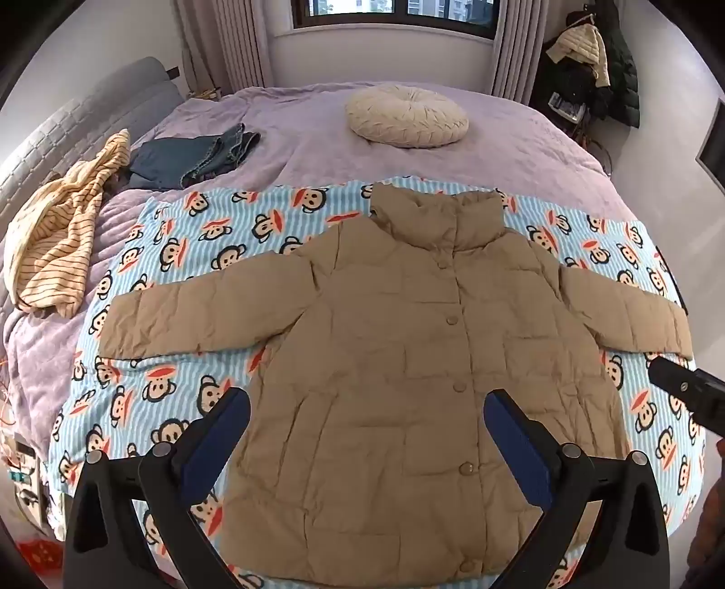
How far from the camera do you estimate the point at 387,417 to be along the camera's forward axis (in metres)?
0.306

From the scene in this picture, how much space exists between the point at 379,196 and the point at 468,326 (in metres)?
0.264

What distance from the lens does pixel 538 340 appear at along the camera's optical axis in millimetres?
353

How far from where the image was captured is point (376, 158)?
2.083ft

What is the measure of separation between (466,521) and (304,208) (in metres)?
0.584

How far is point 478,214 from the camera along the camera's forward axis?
1.420 ft

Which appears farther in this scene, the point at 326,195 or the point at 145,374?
the point at 326,195

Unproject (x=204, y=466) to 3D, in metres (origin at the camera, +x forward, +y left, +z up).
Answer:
(0.067, 0.051, -0.050)

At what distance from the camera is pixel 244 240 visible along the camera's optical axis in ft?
1.636

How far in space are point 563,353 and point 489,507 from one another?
0.800 feet

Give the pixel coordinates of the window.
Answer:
[394,13]

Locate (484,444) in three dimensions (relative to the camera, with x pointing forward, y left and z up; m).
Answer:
(0.279, -0.139, -0.158)

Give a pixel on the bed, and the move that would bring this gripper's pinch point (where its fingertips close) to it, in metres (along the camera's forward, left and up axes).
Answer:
(521,145), offset (0.573, -0.519, 0.580)

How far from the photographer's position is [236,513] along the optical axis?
23.9cm

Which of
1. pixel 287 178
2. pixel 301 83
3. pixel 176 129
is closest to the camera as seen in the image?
pixel 287 178

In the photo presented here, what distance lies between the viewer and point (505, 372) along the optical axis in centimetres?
33.5

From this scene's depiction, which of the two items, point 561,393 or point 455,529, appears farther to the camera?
point 561,393

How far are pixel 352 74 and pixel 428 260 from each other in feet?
5.584

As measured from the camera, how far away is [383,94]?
646 mm
